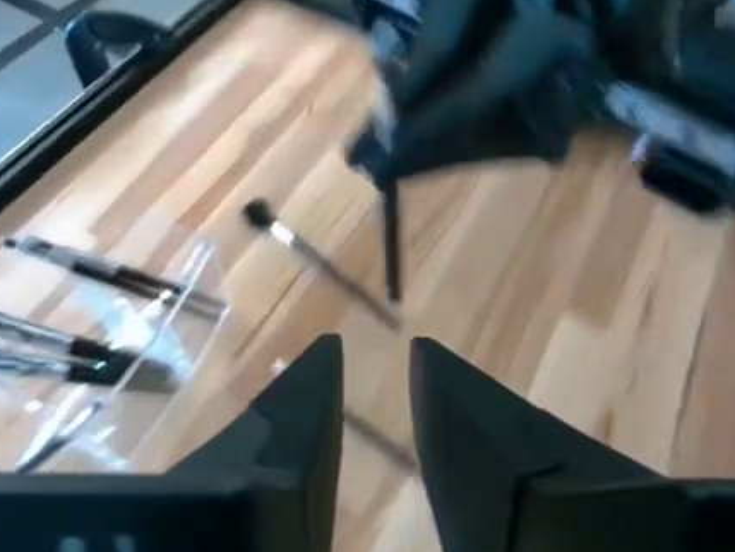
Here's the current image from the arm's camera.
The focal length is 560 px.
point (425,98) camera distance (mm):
189
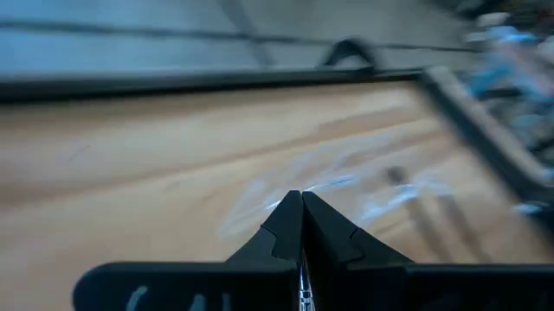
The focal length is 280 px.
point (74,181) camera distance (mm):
222
